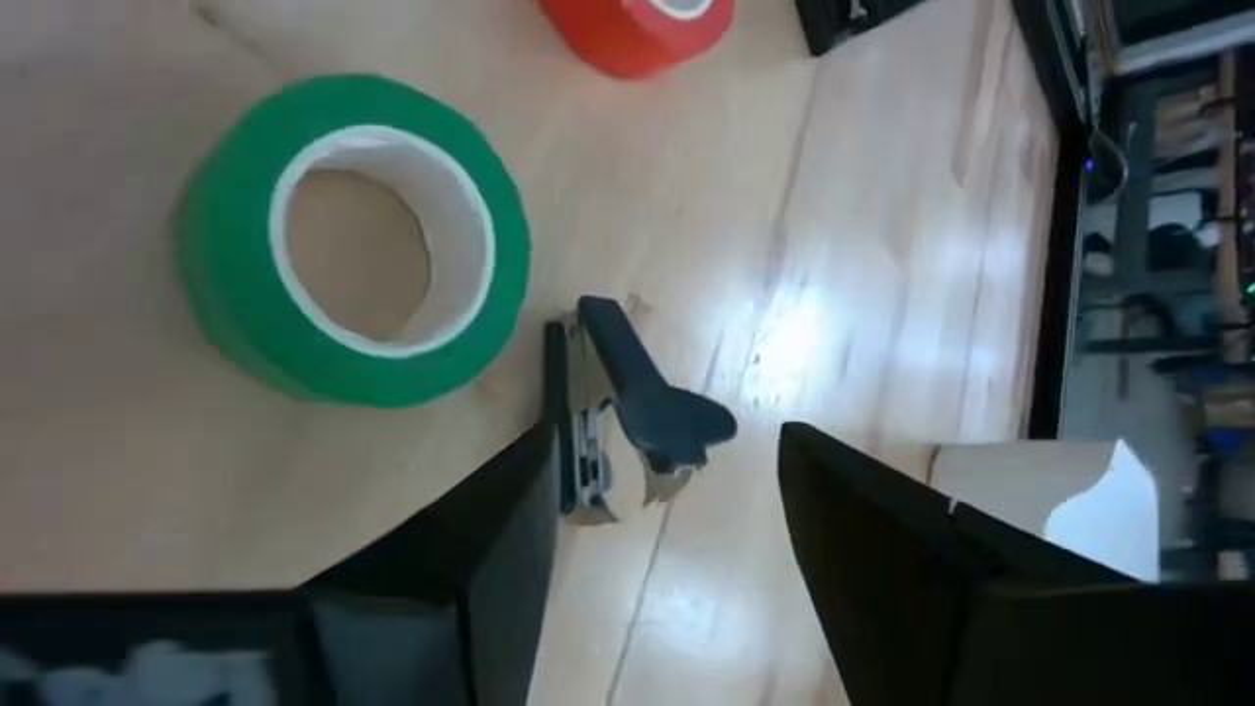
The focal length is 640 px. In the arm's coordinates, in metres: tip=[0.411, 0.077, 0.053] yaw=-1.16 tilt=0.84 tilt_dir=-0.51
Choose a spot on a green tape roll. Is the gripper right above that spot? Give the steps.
Green tape roll: at (353, 236)
Going straight down, the gripper lands at: (493, 447)
Error right in the image ≈ -0.037 m
Error up in the image ≈ 0.046 m
Image right, in the arm's axes = (cos(yaw), sin(yaw)) = (cos(-1.16), sin(-1.16)) = (0.399, -0.917)
Image up, in the arm's axes = (-sin(yaw), cos(yaw)) = (0.917, 0.399)
Move = error right × image right + error up × image up = -0.037 × (0.399, -0.917) + 0.046 × (0.917, 0.399) = (0.027, 0.052) m
Goal = tip + move = (0.411, 0.077) + (0.027, 0.052) = (0.438, 0.129) m
Distance to move = √(0.027² + 0.052²) = 0.059 m
Lined up (within 0.02 m)? 0.059 ≥ 0.02, so no
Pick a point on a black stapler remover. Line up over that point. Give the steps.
Black stapler remover: at (622, 406)
Going straight down, the gripper lands at: (493, 447)
Error right in the image ≈ 0.012 m
Error up in the image ≈ 0.010 m
Image right, in the arm's axes = (cos(yaw), sin(yaw)) = (cos(-1.16), sin(-1.16)) = (0.399, -0.917)
Image up, in the arm's axes = (-sin(yaw), cos(yaw)) = (0.917, 0.399)
Move = error right × image right + error up × image up = 0.012 × (0.399, -0.917) + 0.010 × (0.917, 0.399) = (0.014, -0.007) m
Goal = tip + move = (0.411, 0.077) + (0.014, -0.007) = (0.425, 0.070) m
Distance to move = √(0.014² + (-0.007)²) = 0.016 m
Already lined up (within 0.02 m)? 0.016 < 0.02, so yes
